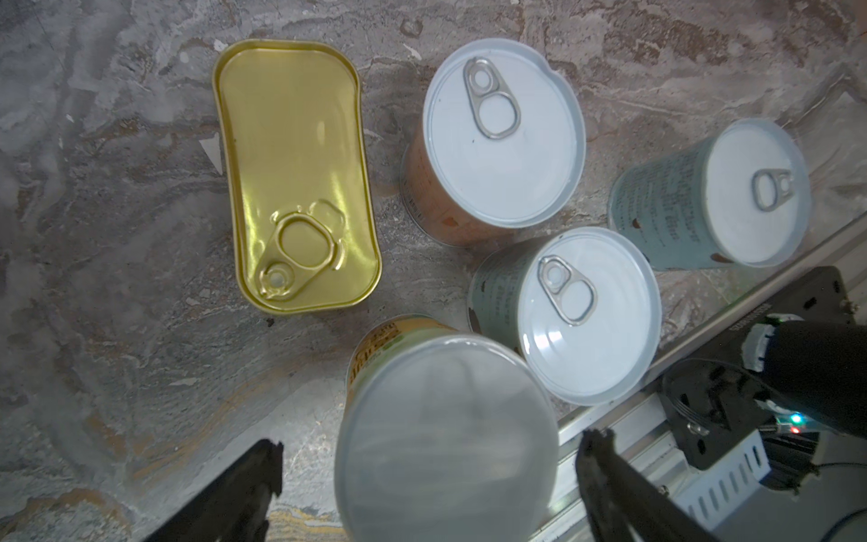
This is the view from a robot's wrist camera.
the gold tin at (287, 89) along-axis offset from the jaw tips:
8.0 centimeters
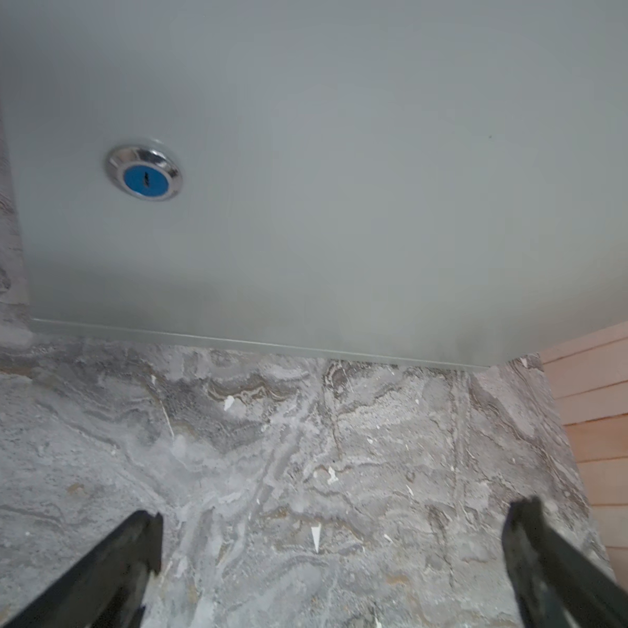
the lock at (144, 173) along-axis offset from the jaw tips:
8.4 centimeters
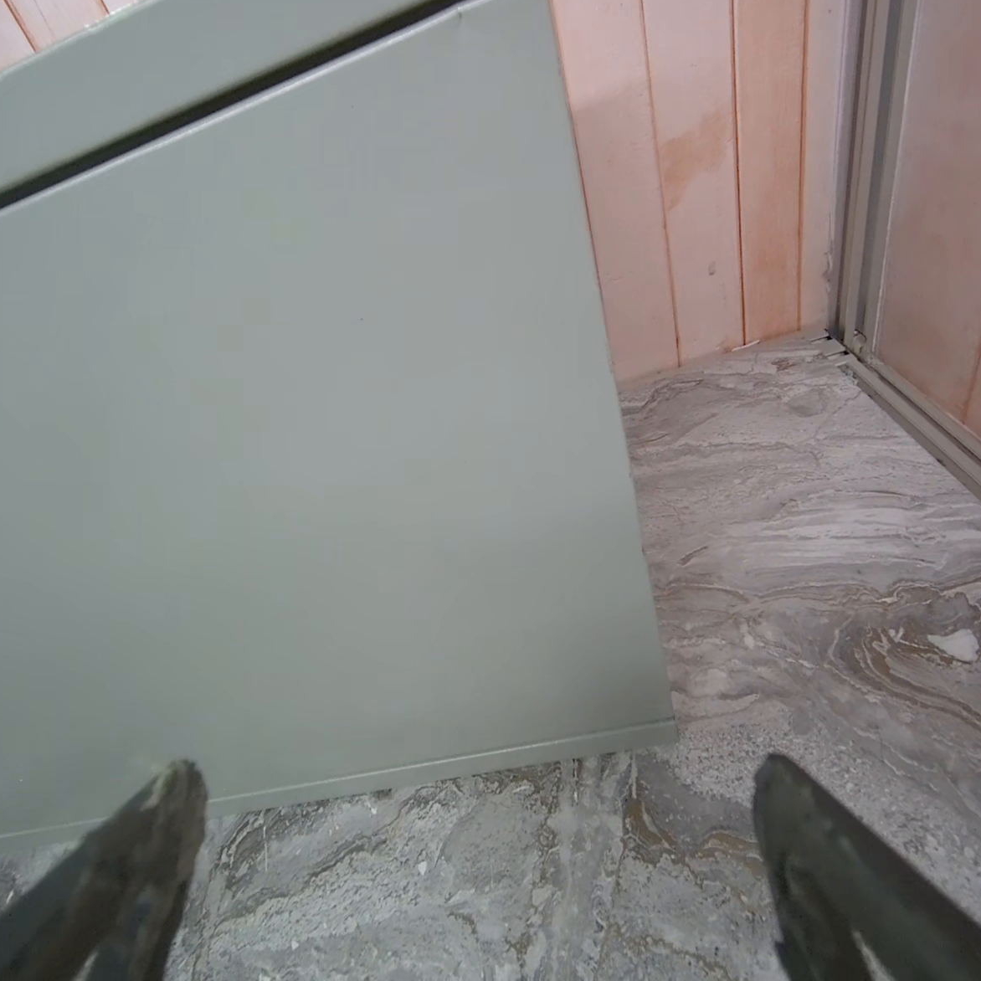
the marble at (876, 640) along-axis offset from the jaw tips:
17.9 centimeters
